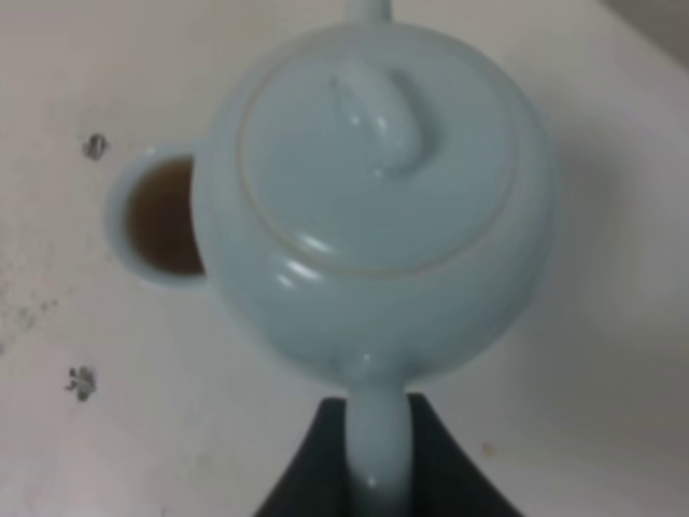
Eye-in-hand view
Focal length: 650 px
How far from the camera would you say the point at (599, 142) is? Give it in cm. No need to be exact. Digits only. -> 27
Measure the filled cup at (157, 214) to the teapot at (377, 194), straight line. Give it in cm. No need to be exact. Digits only. -> 9
Guess how far the filled cup at (157, 214) is from the lens. Give it in cm. No need to be exact. Digits only. -> 23
What is the true 3D distance from the point at (553, 366) to the point at (20, 236)? Give it in cm. No need to be exact. Digits only. -> 22
Give me the depth of the point at (553, 366). Give it in cm. No need to be exact. Digits only. -> 25
Say whether the teapot at (377, 194) is located less than 10 cm from the camera that shot this. Write 1 for yes and 0 for no. -> 0
What is the direct line distance between the point at (599, 142) and the point at (310, 148)? Give it in cm. No need to be exact. Digits only. -> 15
What's the camera depth reading for the point at (310, 148)? Give it in cm. No need to be exact. Digits only. -> 18
